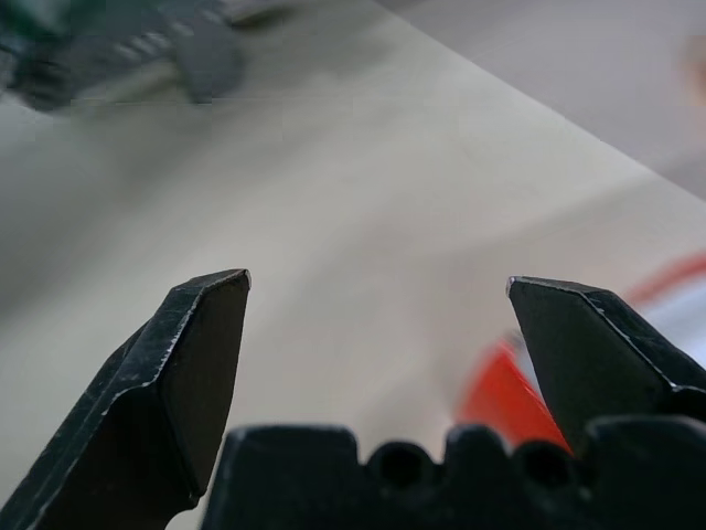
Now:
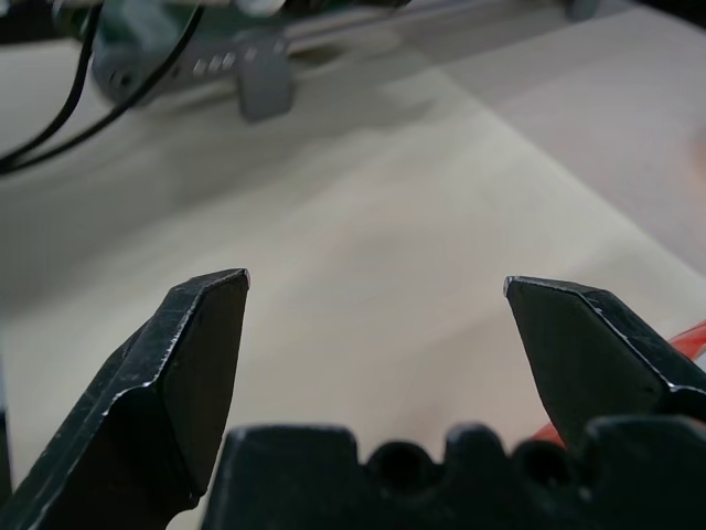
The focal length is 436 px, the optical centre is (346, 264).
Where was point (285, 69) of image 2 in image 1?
[226, 36]
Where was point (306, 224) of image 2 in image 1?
[269, 204]
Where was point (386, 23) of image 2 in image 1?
out of view
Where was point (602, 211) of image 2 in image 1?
[592, 145]
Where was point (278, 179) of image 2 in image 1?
[235, 159]
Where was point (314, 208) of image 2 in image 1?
[277, 185]
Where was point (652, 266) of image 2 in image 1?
[652, 198]
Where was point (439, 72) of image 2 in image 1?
[400, 18]
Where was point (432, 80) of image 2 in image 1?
[393, 27]
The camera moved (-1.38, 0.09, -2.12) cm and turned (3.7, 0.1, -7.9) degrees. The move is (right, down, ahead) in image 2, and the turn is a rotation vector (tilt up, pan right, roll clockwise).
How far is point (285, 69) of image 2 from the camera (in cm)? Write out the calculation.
Match in image 1: (226, 36)
Lens distortion: small
With the camera's turn undone = (226, 36) rotated by (-3.7, -0.1, 7.9) degrees = (259, 57)
Disparity in x = 259 - 285 = -26 px
Pixels from centre = 259 - 346 = -87 px
Depth = (focal length * move right - pixels from centre * move ahead) / disparity = (436 * (-1.38) - (-87) * (-2.12)) / (-26) = (-601.68 - 184.44) / (-26) = -786.12 / (-26) = 30.2 cm
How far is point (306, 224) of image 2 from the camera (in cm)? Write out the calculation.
Match in image 1: (269, 204)
Lens distortion: small
With the camera's turn undone = (269, 204) rotated by (-3.7, -0.1, 7.9) degrees = (276, 222)
Disparity in x = 276 - 306 = -30 px
Pixels from centre = 276 - 346 = -70 px
Depth = (focal length * move right - pixels from centre * move ahead) / disparity = (436 * (-1.38) - (-70) * (-2.12)) / (-30) = (-601.68 - 148.4) / (-30) = -750.08 / (-30) = 25.0 cm
